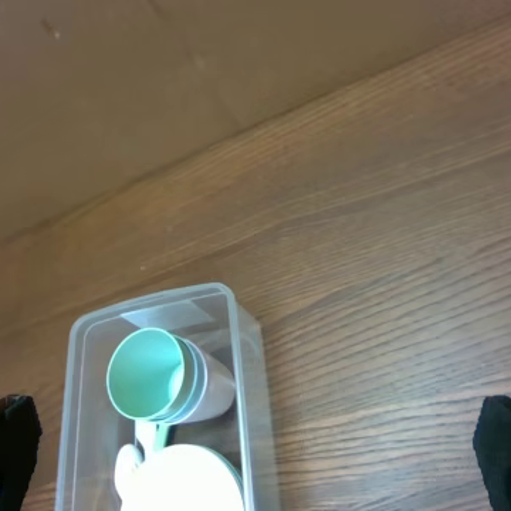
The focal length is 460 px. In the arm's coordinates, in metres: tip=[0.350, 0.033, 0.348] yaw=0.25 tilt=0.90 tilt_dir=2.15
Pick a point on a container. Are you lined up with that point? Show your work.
Container: at (195, 311)
Where the gripper would land if lowered straight down: (406, 446)
Offset right in the image: about -0.187 m
Offset up in the image: about 0.126 m
Image right, in the arm's axes = (cos(yaw), sin(yaw)) = (cos(0.25), sin(0.25)) = (0.969, 0.247)
Image up, in the arm's axes = (-sin(yaw), cos(yaw)) = (-0.247, 0.969)
Move = offset right * image right + offset up * image up = -0.187 * (0.969, 0.247) + 0.126 * (-0.247, 0.969) = (-0.212, 0.076) m
Target = tip + move = (0.350, 0.033) + (-0.212, 0.076) = (0.138, 0.109) m
Distance to move = sqrt((-0.212)^2 + 0.076^2) = 0.225 m
Lined up (within 0.02 m)? 0.225 >= 0.02, so no
